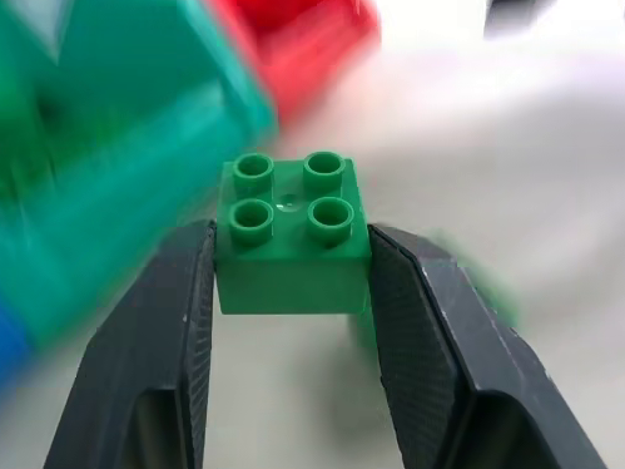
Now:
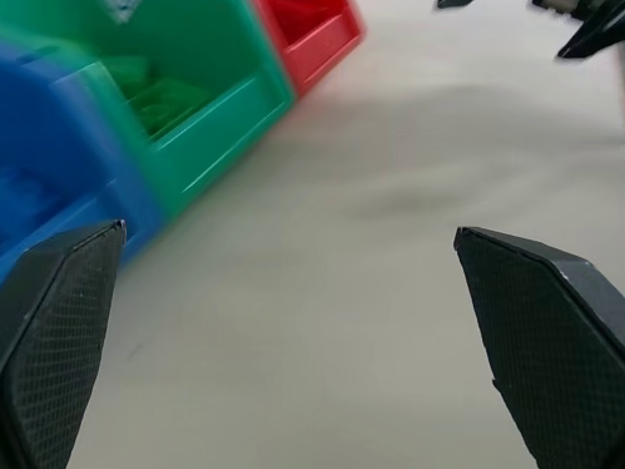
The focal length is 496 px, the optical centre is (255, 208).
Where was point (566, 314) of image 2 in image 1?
on the gripper
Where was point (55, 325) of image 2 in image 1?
on the gripper
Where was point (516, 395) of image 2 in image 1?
on the gripper
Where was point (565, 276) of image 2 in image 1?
on the gripper
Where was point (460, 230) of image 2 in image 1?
on the gripper
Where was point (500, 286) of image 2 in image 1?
on the gripper
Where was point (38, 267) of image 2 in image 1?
on the gripper
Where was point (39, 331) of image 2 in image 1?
on the gripper
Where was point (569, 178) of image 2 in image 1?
out of view
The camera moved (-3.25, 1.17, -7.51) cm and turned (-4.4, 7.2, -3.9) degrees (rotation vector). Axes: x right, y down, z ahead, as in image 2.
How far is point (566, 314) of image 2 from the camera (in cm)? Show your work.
Same point in image 1: it moves with the camera, so can't triangulate
Depth by eye ≈ 6.8 cm
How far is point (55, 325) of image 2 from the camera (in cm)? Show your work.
Same point in image 1: it moves with the camera, so can't triangulate
Depth by eye ≈ 6.8 cm
